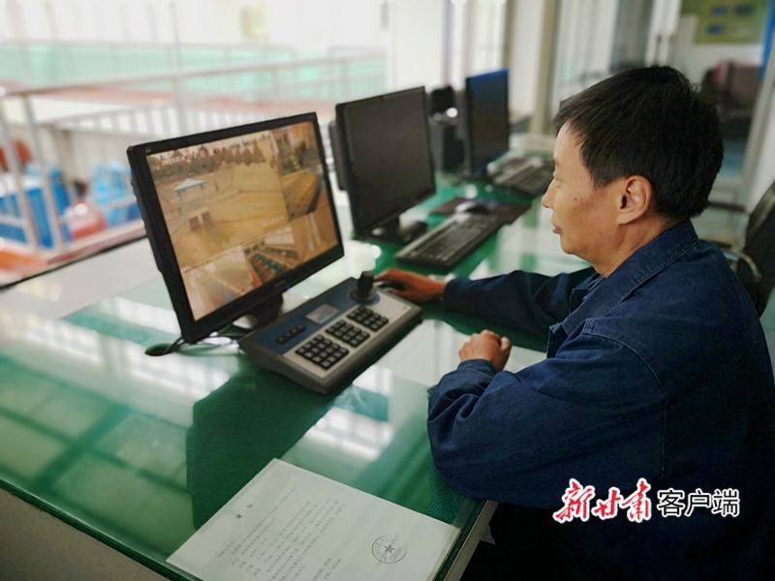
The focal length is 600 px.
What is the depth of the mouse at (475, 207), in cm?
204.3
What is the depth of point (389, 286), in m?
1.40
